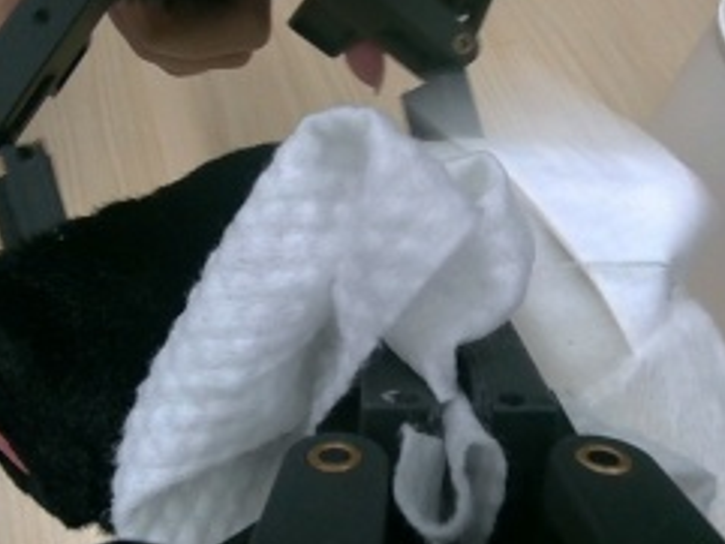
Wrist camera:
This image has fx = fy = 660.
Out of the spot at pixel (x=669, y=362) and the white wipe near (x=329, y=290), which one is the farther away?
Answer: the spot at pixel (x=669, y=362)
How far is the white wipe near (x=329, y=290) from the spot at pixel (x=278, y=25), in cm? Roughly is fine.
Answer: 36cm
Is the spot at pixel (x=576, y=476) nearer the camera than the spot at pixel (x=278, y=25) is?
Answer: yes
